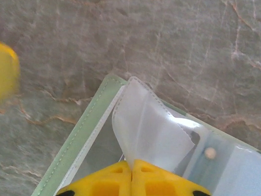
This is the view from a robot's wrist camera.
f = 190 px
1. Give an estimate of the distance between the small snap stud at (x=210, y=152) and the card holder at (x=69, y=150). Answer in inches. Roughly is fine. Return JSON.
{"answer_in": 4}
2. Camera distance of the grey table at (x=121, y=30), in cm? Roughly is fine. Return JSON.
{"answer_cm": 14}
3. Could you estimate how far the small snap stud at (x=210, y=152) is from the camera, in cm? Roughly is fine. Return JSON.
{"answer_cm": 11}
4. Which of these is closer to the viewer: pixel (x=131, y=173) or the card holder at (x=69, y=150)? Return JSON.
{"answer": "pixel (x=131, y=173)"}
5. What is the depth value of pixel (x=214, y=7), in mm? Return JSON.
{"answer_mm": 130}
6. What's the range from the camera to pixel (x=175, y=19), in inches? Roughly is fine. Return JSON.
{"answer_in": 5}
